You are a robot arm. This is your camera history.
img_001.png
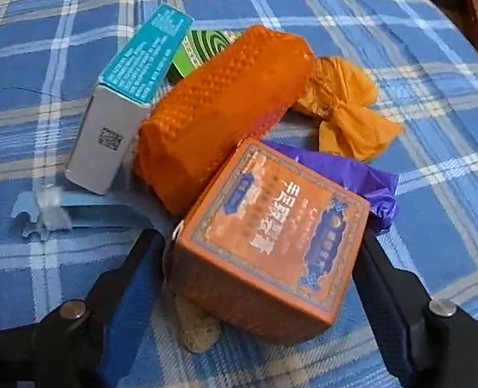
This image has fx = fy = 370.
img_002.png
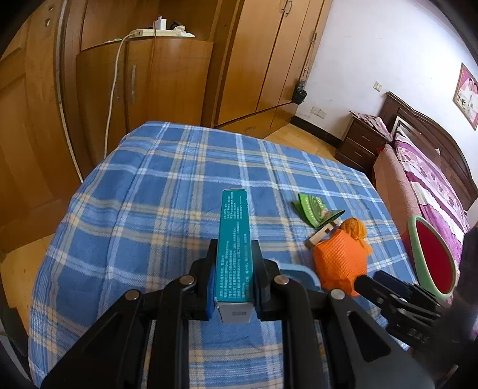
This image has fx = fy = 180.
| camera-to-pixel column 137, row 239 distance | 17 centimetres |
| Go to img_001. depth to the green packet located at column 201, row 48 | 20 centimetres |
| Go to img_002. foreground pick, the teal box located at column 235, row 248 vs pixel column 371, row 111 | the teal box located at column 235, row 248 |
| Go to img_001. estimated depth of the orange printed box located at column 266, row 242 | 10 centimetres |
